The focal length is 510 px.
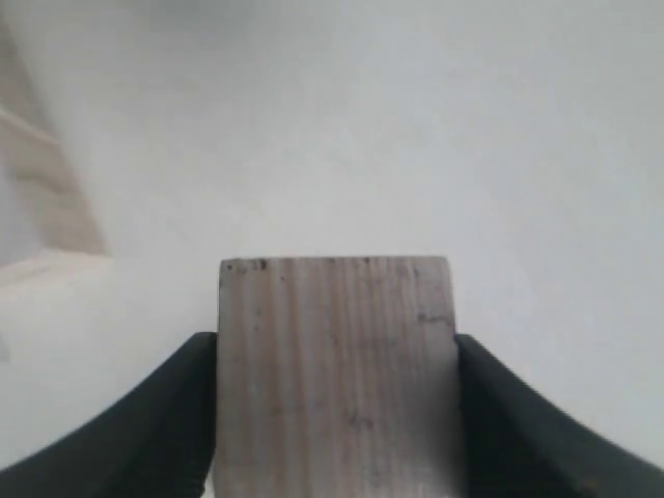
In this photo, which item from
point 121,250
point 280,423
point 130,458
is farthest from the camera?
point 121,250

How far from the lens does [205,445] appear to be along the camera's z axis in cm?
10.6

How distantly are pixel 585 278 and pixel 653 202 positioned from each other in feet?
0.18

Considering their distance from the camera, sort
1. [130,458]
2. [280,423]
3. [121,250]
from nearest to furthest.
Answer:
1. [130,458]
2. [280,423]
3. [121,250]

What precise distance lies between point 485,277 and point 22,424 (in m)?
0.23

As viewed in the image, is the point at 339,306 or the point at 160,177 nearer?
the point at 339,306

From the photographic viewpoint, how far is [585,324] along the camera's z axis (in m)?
0.26

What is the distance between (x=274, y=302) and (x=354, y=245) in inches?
6.30

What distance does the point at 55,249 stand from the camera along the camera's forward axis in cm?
21.2

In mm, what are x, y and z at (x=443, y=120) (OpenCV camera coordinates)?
(58, -56, 263)

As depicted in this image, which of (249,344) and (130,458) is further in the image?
(249,344)

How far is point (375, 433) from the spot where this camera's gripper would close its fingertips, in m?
0.03

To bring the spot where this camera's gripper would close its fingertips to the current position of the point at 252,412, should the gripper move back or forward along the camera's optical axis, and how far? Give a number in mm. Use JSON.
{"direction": "back", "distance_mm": 27}

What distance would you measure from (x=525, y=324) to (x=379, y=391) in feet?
0.62

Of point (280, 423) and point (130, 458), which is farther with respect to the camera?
point (280, 423)

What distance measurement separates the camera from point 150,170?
25.1cm

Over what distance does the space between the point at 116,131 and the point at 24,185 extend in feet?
0.17

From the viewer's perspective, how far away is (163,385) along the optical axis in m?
0.09

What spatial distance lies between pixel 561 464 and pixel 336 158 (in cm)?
20.2

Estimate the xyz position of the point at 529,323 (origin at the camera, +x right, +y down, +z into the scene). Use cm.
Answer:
(10.1, 4.8, 26.0)

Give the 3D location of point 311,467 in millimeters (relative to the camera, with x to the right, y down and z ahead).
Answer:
(-3, 42, 91)

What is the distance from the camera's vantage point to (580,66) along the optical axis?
27.2 centimetres

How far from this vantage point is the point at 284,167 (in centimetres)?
25.5

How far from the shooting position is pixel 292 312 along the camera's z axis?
97 millimetres

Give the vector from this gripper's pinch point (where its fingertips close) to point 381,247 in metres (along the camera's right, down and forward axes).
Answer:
(0.026, -0.023, 0.137)

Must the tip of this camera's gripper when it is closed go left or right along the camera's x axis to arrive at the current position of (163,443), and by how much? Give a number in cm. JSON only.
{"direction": "left", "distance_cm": 2.6}

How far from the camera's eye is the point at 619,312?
0.26 metres
